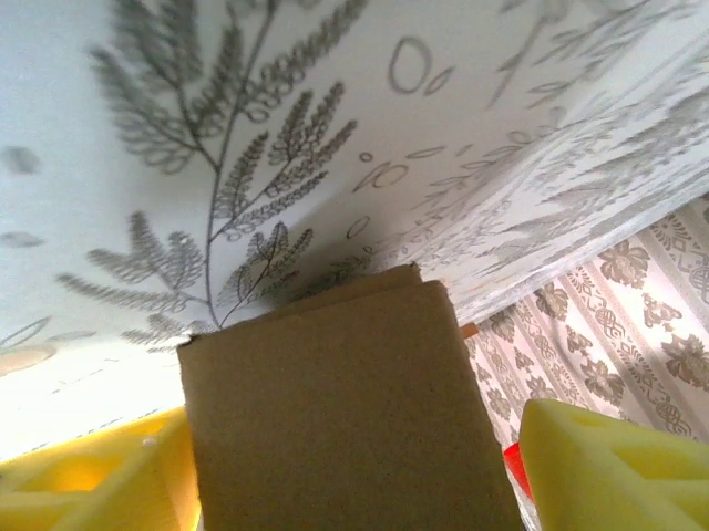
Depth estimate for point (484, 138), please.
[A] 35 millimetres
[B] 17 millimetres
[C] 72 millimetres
[C]
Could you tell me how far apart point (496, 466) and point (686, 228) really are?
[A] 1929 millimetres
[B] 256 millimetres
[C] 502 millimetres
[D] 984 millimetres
[C]
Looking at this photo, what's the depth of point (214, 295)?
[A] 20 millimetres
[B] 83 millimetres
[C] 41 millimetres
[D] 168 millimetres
[B]
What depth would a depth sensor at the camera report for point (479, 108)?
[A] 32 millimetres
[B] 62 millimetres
[B]
